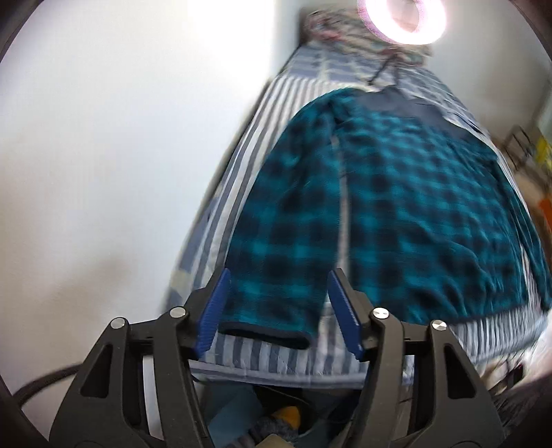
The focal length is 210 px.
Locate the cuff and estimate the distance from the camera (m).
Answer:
(265, 332), 0.220 m

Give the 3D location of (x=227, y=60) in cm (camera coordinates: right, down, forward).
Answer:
(-8.5, -27.3, 29.1)

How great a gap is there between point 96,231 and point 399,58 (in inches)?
58.08

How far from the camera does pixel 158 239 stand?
9.40 inches

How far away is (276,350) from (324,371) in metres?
0.07

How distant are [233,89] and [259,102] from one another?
0.658ft

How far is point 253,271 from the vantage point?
0.27 meters

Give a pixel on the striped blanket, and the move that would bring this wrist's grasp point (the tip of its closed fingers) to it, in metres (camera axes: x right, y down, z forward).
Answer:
[276,358], offset (0.000, 0.134, 0.081)

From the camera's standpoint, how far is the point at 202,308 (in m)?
0.08

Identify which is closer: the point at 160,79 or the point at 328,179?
the point at 160,79

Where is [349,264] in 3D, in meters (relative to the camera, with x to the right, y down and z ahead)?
(0.099, 0.064, 0.269)

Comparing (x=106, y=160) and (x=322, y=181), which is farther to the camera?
(x=322, y=181)

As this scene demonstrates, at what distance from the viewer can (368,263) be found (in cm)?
26.8

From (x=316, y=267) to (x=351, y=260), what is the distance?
2.01 inches

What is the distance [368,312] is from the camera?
0.249 feet

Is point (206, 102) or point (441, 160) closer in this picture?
point (206, 102)

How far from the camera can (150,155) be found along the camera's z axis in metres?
0.19

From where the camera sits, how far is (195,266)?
0.919 ft

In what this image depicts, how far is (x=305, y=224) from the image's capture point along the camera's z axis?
30.0 cm
